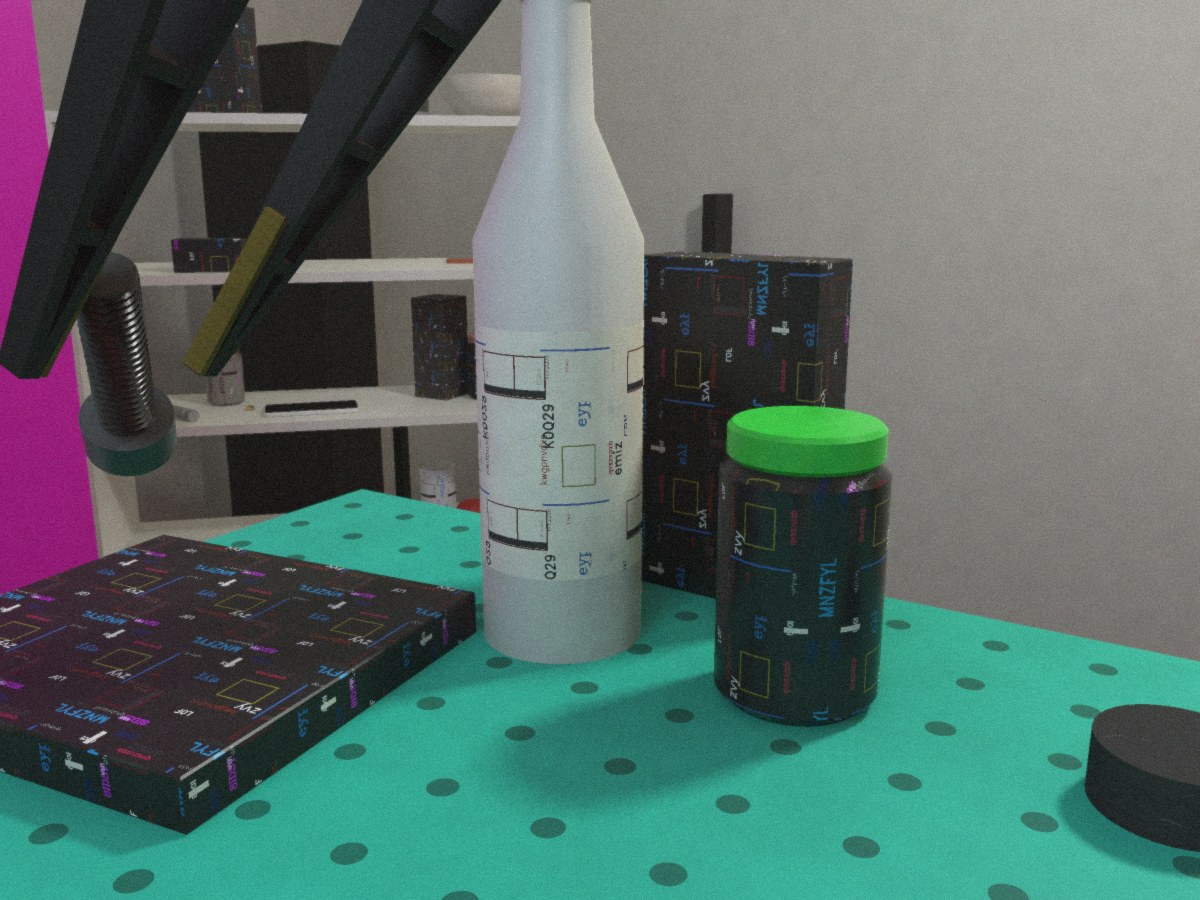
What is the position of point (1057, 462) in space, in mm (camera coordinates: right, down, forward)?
(1140, 31, 2675)

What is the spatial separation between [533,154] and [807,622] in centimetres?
22.0

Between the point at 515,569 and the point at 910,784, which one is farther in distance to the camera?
the point at 515,569

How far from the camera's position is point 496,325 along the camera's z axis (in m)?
0.457

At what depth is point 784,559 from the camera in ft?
1.335

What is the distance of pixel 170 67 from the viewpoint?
17.0 centimetres

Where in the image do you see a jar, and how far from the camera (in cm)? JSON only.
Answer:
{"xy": [801, 563], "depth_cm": 40.5}

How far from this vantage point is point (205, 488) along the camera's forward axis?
3.254m

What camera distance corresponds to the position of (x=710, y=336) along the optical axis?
52.8 centimetres

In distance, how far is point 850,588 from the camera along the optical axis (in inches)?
16.15

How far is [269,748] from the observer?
39.0 centimetres

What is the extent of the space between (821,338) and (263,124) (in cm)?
143.9

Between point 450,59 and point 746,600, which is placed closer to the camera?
point 450,59

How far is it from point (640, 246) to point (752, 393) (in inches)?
3.96

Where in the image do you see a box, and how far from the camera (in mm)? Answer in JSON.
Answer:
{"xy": [201, 670], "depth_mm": 429}

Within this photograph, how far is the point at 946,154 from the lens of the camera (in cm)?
266.6

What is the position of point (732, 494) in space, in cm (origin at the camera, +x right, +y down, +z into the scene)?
(5.2, 1.7, 41.8)

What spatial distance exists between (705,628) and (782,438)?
0.501 feet

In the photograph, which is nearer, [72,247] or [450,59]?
[72,247]
